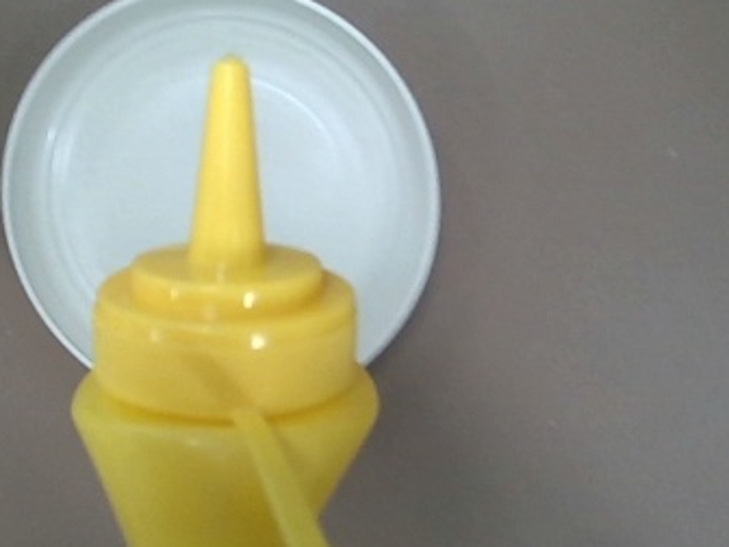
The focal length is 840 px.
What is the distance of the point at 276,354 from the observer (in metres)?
0.11

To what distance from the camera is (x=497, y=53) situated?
38.9 centimetres

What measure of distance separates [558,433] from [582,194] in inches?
4.71

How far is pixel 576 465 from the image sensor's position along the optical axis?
1.418 feet

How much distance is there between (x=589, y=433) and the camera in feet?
1.41

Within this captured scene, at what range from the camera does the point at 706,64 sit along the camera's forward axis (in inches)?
15.46

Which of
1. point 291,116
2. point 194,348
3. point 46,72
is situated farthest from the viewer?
point 291,116

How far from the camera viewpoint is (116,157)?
0.39 m

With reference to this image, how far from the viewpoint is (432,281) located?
41.1 cm

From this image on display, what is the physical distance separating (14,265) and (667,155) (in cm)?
31.8

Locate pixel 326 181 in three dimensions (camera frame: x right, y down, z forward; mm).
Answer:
(-18, -43, 393)

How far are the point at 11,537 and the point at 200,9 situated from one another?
29.3 cm

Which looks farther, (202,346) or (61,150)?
(61,150)

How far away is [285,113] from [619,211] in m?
0.16

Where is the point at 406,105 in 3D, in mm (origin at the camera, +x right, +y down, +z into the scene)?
(17, -72, 363)

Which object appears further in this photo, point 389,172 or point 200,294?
point 389,172

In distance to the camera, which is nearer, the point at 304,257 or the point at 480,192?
the point at 304,257

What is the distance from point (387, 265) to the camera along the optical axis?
0.39 meters

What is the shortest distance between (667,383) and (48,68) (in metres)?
0.33

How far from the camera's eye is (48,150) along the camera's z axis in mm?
374

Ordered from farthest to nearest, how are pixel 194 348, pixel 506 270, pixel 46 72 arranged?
pixel 506 270 > pixel 46 72 > pixel 194 348

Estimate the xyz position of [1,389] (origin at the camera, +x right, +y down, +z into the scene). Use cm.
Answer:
(-18.8, 6.0, 41.8)

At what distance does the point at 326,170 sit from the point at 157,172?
80 mm
